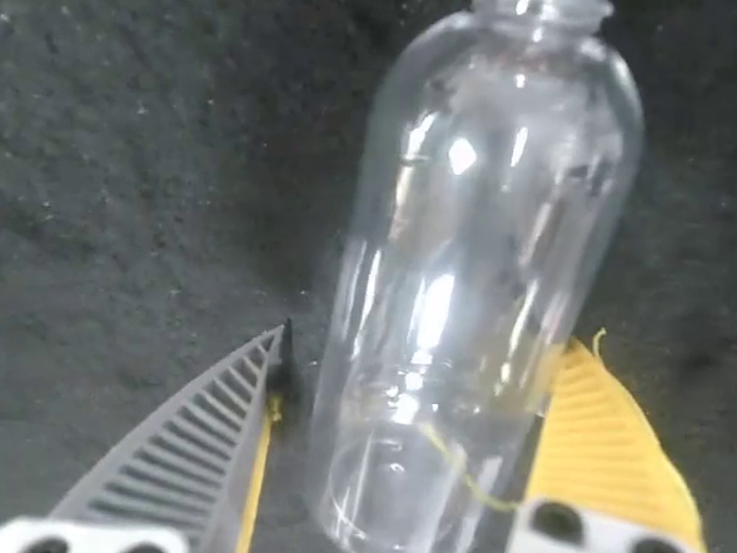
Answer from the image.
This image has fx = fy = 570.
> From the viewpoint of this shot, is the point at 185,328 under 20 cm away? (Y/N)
Y.
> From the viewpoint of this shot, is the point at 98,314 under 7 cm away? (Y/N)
N.
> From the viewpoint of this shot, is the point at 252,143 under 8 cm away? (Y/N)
N.
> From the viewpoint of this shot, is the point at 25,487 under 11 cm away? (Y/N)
N.
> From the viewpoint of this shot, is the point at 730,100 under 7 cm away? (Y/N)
N.
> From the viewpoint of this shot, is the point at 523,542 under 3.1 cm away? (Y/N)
N.
